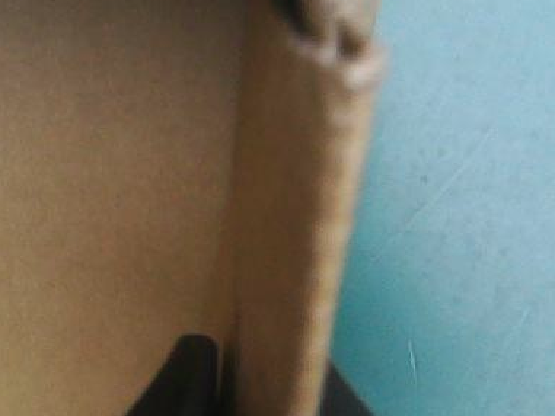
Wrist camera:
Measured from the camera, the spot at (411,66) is 22.1cm away.
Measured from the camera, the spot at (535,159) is 21.6cm away.
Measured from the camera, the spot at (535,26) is 21.8cm away.
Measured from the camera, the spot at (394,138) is 22.0cm away.
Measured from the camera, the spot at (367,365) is 21.8cm away.
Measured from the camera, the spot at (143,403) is 9.4cm away.
